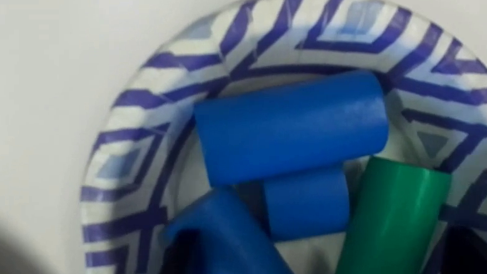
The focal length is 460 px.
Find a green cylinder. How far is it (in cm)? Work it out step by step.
Pixel: (392, 246)
Opposite edges: (345, 236), (426, 259)
Apparent size = √((426 - 345)² + (259 - 236)²) = 84 px
True size ≈ 2.9 cm
Depth = focal length · true size / apparent size = 460 · 2.9 / 84 = 15.9 cm
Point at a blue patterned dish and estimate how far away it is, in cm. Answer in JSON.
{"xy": [129, 101], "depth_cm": 14.2}
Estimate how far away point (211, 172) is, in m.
0.152
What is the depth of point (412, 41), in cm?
14.3
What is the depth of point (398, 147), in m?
0.177
